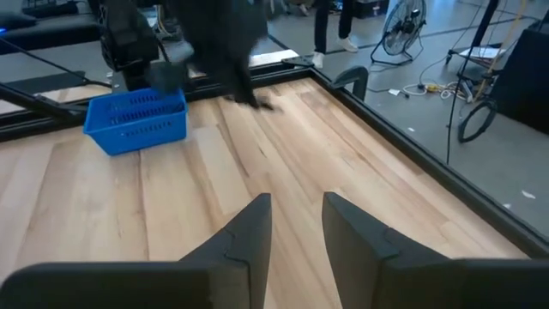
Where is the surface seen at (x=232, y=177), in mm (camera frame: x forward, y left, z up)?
(406, 57, -30)

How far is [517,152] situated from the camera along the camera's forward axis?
1701 mm

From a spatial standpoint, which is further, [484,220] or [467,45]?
[467,45]

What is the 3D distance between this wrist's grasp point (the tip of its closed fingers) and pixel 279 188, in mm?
280

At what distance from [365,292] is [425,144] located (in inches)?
78.30

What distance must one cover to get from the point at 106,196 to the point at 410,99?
2347 millimetres

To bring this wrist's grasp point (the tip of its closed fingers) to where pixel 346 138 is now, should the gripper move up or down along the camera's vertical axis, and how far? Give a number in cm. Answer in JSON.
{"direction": "up", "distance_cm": 4.9}

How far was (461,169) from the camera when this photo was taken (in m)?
1.601

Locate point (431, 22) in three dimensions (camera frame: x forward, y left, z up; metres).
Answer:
(3.658, -2.118, 1.776)

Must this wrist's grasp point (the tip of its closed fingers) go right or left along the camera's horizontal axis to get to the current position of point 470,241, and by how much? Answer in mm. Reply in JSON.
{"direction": "right", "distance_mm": 219}

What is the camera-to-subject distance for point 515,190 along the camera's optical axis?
146.9 centimetres

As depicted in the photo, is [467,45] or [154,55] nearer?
[154,55]

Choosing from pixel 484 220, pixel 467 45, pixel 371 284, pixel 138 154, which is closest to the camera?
pixel 371 284

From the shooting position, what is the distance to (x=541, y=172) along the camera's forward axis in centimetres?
156.3

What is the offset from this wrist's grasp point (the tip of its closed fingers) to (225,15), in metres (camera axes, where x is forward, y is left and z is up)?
(0.154, 0.055, 0.153)

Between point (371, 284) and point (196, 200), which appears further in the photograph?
point (196, 200)

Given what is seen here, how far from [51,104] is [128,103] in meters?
0.128

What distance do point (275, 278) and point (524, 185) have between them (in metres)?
1.819

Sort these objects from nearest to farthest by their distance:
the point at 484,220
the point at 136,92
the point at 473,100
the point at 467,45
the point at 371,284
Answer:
1. the point at 371,284
2. the point at 484,220
3. the point at 136,92
4. the point at 473,100
5. the point at 467,45

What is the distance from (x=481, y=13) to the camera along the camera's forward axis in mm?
3817

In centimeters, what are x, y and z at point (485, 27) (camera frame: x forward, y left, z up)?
(261.7, -202.9, 122.2)

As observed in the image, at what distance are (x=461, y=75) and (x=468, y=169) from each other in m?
1.224

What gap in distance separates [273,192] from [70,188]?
290 mm

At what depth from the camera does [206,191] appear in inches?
15.16

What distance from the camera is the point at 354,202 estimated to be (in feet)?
1.204

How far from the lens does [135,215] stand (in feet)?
1.169

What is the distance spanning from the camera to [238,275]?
0.145 feet
